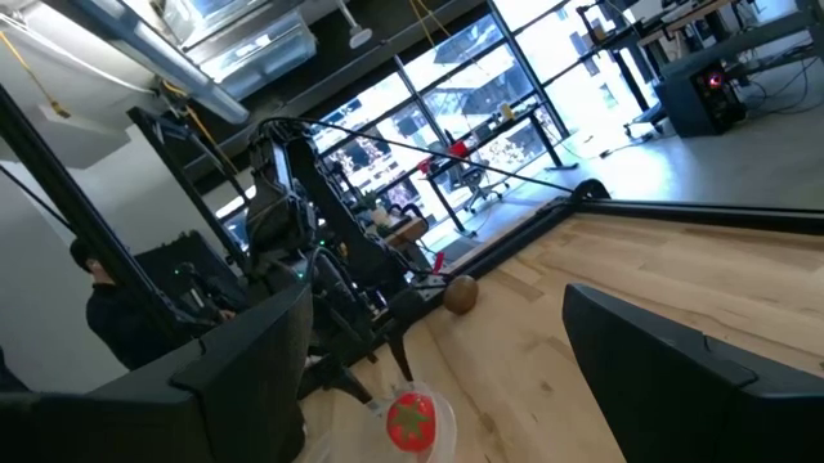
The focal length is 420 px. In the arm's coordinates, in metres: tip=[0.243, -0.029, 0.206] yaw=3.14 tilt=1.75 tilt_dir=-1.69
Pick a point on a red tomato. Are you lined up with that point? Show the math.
Red tomato: at (410, 417)
Where the gripper would land if it went straight down: below the picture
Offset right in the picture ≈ -0.119 m
Offset up in the picture ≈ 0.272 m
Picture right, in the arm's axes = (cos(yaw), sin(yaw)) = (cos(3.14), sin(3.14)) = (-1.000, 0.002)
Picture up, in the arm's axes = (-sin(yaw), cos(yaw)) = (-0.002, -1.000)
Move = offset right × picture right + offset up × picture up = -0.119 × (-1.000, 0.002) + 0.272 × (-0.002, -1.000) = (0.118, -0.272) m
Goal = tip + move = (0.243, -0.029) + (0.118, -0.272) = (0.361, -0.301) m
Distance to move = √(0.118² + (-0.272)²) = 0.296 m
Lined up (within 0.02 m)? 0.296 ≥ 0.02, so no
